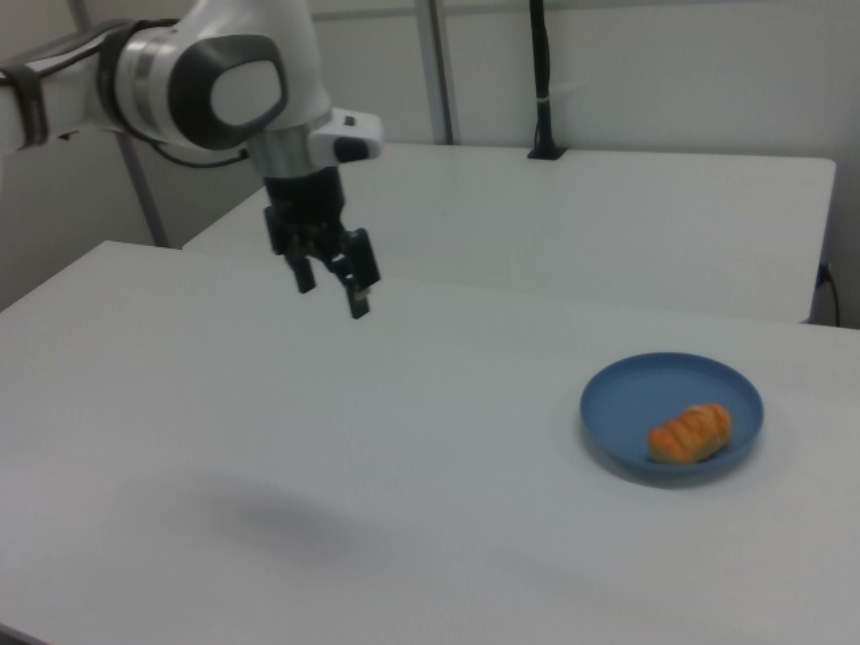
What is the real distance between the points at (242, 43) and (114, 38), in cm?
12.2
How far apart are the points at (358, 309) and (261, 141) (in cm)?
20.1
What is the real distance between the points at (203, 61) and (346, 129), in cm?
15.6
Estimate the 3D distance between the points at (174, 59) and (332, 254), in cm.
25.8
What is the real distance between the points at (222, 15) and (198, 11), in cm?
2.3
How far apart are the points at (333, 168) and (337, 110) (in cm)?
5.5
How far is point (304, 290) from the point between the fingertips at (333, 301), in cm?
4.5
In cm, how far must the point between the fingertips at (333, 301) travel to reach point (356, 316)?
5.0
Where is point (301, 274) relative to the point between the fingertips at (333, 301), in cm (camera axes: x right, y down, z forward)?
-3.7, -3.0, 1.3
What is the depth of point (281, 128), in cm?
73.9
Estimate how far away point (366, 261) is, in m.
0.813
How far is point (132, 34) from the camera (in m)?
0.692
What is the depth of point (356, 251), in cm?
80.3
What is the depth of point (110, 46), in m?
0.692
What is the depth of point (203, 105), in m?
0.647
